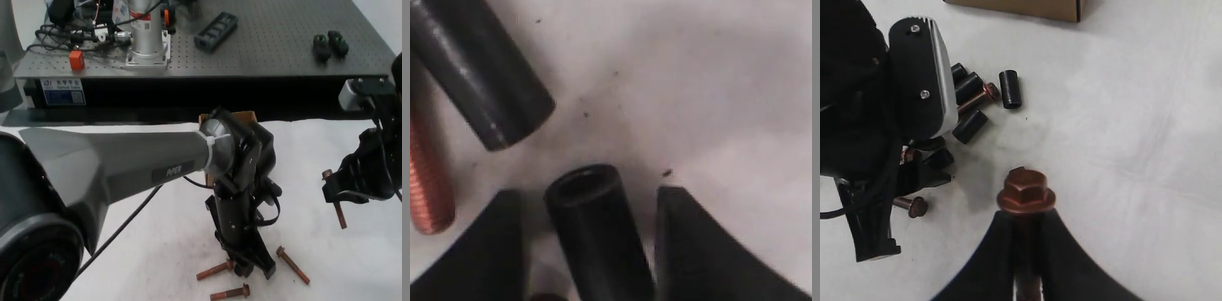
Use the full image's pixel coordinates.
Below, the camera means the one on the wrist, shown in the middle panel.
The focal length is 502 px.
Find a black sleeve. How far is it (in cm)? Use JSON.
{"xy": [601, 263], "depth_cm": 11.3}
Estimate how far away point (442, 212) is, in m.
0.12
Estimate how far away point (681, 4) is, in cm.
11.9
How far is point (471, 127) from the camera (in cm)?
10.8
